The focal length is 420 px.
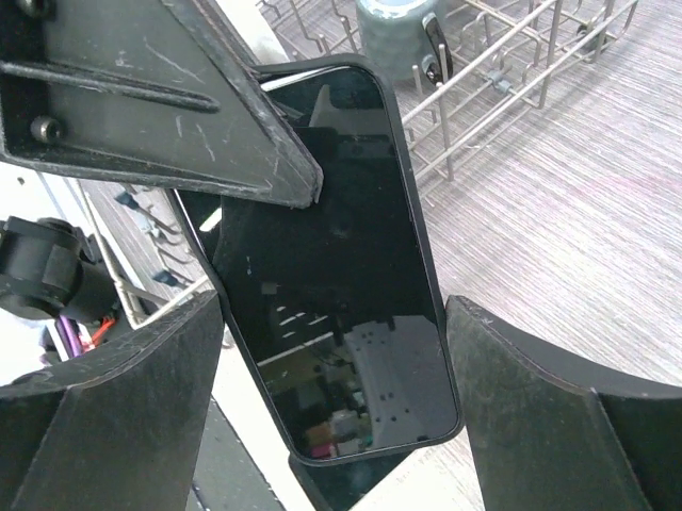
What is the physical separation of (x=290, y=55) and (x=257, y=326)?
471mm

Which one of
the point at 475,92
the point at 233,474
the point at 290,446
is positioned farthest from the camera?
the point at 475,92

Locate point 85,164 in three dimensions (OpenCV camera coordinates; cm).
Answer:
(-6.9, -2.4, 11.1)

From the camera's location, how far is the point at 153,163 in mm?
117

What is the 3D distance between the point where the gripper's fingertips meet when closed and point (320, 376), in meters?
0.029

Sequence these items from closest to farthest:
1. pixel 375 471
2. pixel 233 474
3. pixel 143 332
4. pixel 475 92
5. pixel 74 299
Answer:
pixel 143 332
pixel 375 471
pixel 233 474
pixel 74 299
pixel 475 92

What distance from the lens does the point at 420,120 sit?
0.465m

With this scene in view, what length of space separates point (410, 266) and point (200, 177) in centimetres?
7.1

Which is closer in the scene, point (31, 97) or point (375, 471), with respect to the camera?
point (31, 97)

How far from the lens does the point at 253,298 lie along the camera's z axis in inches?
5.69

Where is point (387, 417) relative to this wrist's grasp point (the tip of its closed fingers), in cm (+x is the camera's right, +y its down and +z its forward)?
(2.0, 4.6, 1.5)

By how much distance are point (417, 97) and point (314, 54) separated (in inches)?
5.75

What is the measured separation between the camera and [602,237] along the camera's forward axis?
364 millimetres

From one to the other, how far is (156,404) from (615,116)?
1.536 feet

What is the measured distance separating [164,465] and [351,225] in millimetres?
82

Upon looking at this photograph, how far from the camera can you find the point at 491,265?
38.3 centimetres

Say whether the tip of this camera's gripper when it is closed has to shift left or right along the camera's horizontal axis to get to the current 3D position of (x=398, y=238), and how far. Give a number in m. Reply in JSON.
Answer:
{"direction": "right", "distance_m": 0.021}

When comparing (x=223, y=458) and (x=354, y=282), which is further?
(x=223, y=458)

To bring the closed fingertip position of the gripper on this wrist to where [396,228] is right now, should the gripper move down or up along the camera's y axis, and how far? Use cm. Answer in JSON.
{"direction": "up", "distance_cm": 2.6}

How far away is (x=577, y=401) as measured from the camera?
6.7 centimetres

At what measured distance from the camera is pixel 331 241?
13.5cm

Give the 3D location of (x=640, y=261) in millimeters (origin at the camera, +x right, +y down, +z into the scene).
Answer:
(251, 5, 348)

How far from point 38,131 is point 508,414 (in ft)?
0.443

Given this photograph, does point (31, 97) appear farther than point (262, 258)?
No

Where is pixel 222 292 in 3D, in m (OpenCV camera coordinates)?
(-0.041, 0.013, 0.143)

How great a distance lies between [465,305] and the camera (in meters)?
0.129

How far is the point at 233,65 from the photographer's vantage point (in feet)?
0.350
